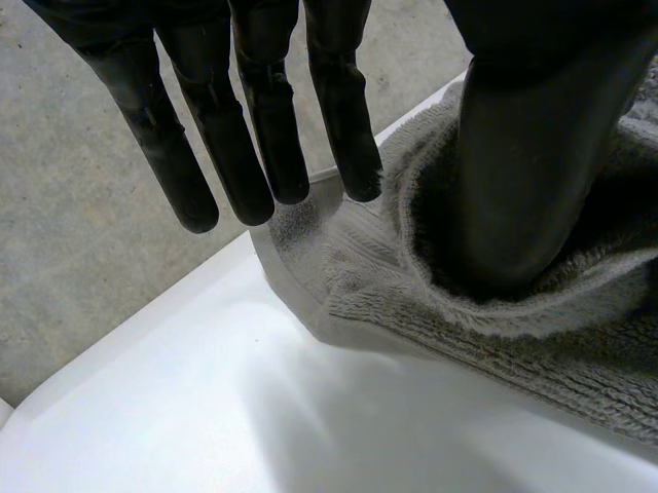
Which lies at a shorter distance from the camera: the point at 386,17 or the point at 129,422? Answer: the point at 129,422
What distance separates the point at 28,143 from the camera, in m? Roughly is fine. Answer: 0.54 metres
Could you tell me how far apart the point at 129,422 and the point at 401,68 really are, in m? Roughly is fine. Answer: 0.71 metres
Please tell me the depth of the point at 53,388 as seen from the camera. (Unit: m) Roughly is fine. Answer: 0.53 metres
